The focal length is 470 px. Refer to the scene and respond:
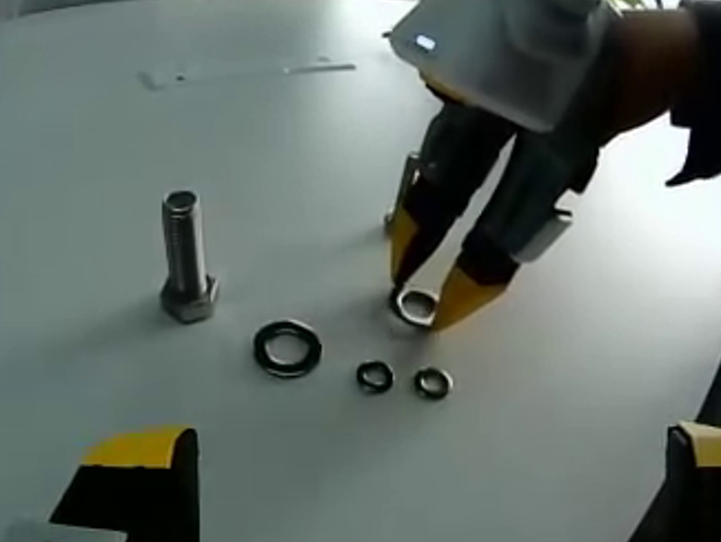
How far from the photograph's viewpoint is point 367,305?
27.0 cm

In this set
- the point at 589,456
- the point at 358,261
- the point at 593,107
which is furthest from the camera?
the point at 358,261

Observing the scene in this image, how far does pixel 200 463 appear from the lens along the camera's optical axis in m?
0.18

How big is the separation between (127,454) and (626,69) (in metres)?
0.22

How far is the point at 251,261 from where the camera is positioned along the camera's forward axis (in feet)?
0.93

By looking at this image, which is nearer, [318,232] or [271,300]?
[271,300]

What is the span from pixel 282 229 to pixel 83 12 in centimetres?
82.5

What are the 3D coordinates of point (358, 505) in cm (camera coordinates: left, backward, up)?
(0.3, -17.9, -9.7)

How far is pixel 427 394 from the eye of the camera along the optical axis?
227 millimetres

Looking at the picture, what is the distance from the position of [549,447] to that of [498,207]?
12.3 cm

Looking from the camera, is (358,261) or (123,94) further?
(123,94)

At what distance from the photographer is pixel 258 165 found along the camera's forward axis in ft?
1.21

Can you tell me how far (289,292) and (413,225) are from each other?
8.0 cm

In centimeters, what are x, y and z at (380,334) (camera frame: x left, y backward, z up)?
(-1.1, -25.5, -3.4)

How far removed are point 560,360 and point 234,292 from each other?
193 mm

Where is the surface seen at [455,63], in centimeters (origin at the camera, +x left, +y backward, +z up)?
(-3.0, -14.1, 6.8)

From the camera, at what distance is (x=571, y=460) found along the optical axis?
0.21m

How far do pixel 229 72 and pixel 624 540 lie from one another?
0.60 meters

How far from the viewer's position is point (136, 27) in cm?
66.3

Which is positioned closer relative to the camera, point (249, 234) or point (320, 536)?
point (320, 536)

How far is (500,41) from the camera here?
0.13 m

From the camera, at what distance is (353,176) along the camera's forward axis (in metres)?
0.38

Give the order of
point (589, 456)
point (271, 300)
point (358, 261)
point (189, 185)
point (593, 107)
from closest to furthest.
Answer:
1. point (593, 107)
2. point (589, 456)
3. point (271, 300)
4. point (358, 261)
5. point (189, 185)
